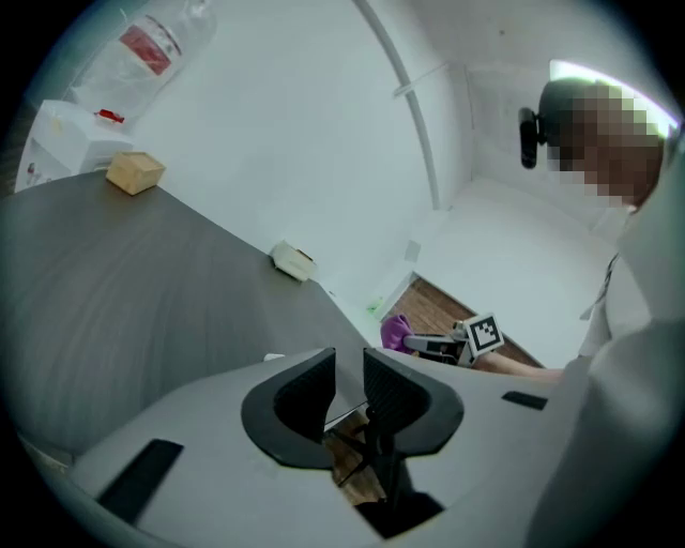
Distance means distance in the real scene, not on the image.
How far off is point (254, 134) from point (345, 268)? 39 inches
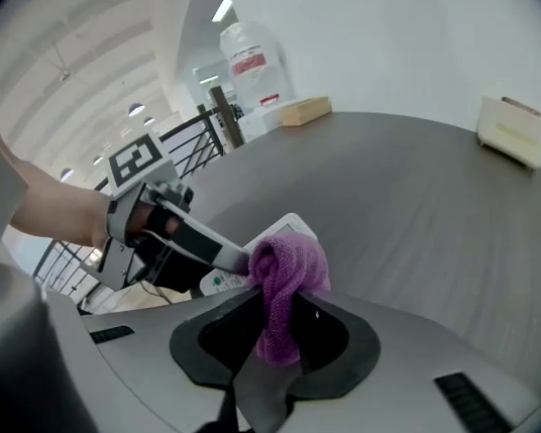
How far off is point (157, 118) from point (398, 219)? 199 inches
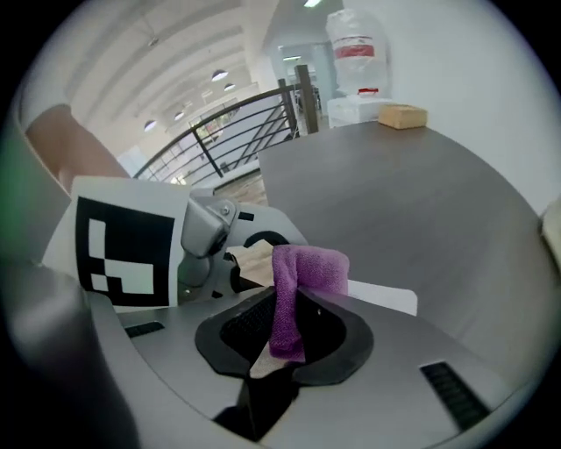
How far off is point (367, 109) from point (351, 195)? 22 inches
